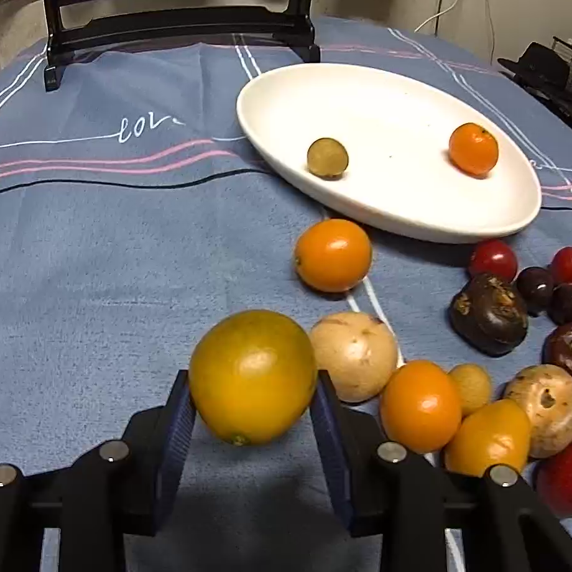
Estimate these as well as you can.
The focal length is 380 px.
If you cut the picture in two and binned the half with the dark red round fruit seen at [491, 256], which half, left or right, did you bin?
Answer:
right
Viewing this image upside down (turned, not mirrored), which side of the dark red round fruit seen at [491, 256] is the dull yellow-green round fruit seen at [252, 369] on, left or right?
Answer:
right
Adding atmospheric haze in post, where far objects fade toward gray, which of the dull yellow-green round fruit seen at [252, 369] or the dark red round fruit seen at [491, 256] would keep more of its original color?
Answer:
the dull yellow-green round fruit
